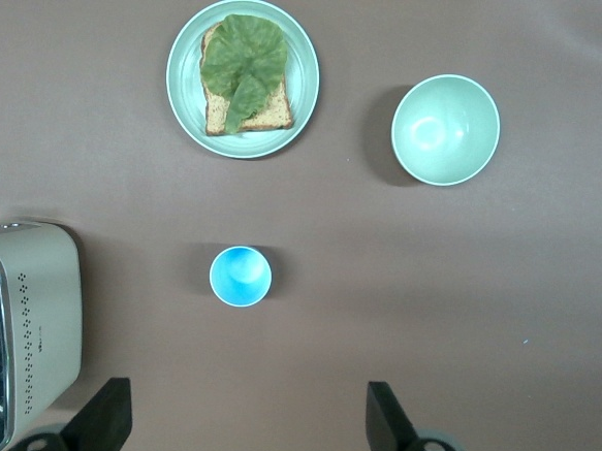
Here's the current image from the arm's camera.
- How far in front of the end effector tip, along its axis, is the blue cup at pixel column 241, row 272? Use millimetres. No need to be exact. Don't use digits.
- Four hundred thirteen millimetres.
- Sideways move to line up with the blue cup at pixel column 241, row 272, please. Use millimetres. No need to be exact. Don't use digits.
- Thirty-nine millimetres to the left.
